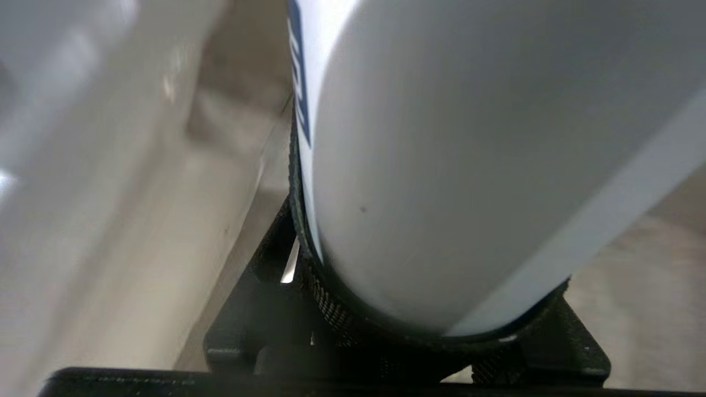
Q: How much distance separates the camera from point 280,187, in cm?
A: Roughly 56.6 centimetres.
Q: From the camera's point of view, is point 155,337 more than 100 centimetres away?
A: Nope.
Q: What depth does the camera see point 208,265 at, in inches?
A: Roughly 19.5 inches.
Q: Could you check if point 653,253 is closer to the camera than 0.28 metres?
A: Nope.
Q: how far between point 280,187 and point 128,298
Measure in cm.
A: Roughly 25.1 centimetres.
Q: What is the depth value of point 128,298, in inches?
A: Roughly 17.1 inches.
